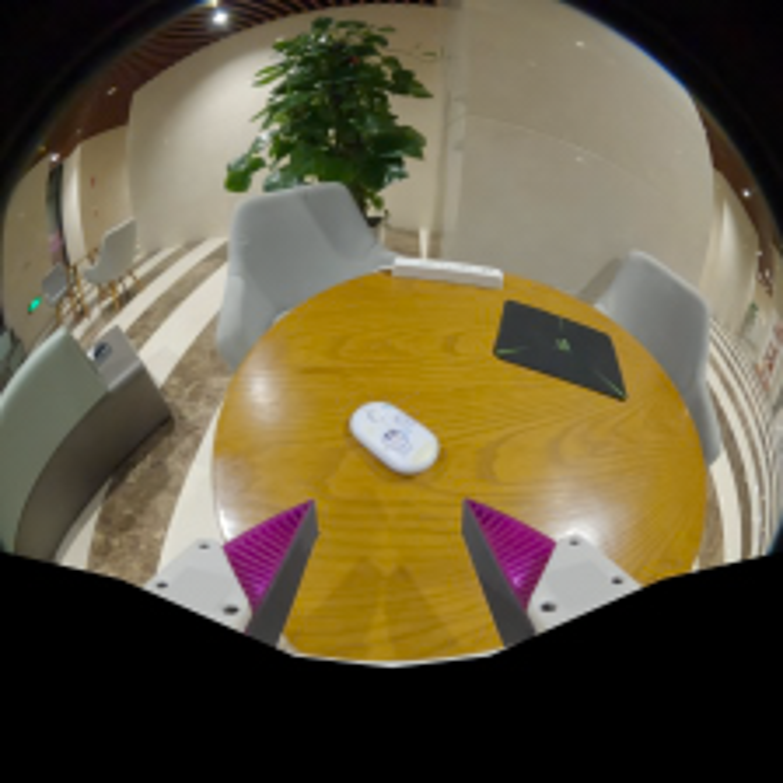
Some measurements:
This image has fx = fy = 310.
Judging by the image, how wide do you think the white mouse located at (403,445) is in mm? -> 51
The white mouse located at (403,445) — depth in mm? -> 304
